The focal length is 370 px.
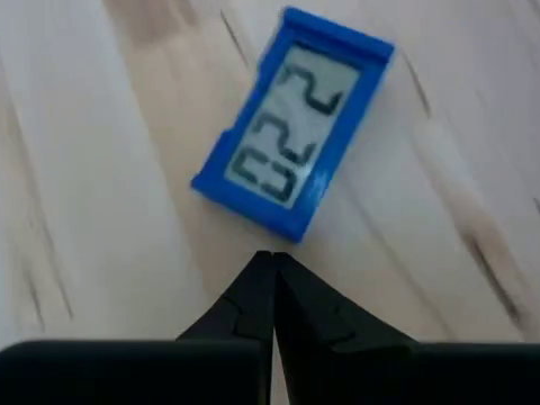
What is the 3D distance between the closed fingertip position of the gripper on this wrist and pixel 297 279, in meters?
0.024

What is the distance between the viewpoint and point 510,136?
0.111 metres

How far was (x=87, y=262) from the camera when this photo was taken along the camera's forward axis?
111 millimetres

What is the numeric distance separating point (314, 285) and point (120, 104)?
0.289ft

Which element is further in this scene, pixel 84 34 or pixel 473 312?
pixel 84 34

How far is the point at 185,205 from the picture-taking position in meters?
0.113

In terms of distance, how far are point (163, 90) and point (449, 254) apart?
0.101 m

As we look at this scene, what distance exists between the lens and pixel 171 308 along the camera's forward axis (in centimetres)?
10.7

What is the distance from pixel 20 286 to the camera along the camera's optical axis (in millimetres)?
111

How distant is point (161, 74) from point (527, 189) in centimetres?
11.6

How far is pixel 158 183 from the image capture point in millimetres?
114

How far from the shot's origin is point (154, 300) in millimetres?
108

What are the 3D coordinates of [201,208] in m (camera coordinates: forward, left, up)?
(0.112, 0.021, -0.002)

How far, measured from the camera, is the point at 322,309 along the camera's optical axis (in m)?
0.070

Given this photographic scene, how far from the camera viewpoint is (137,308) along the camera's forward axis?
0.108 meters

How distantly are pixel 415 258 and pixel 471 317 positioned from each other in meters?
0.021

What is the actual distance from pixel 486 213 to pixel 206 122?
8.7cm

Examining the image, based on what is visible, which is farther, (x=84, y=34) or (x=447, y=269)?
(x=84, y=34)

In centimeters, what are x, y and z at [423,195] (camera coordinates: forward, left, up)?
(10.9, -4.4, 0.2)

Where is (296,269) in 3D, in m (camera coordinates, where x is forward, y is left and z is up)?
(0.092, -0.006, -0.017)

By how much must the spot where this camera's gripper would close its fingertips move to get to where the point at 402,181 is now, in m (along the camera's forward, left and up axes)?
(0.001, -0.037, 0.026)

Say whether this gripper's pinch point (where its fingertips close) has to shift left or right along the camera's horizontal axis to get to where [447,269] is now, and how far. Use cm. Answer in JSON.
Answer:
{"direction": "right", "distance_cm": 4.8}

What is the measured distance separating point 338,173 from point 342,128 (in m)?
0.015

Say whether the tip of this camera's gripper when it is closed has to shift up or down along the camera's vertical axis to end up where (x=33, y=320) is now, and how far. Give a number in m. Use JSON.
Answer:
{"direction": "down", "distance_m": 0.018}
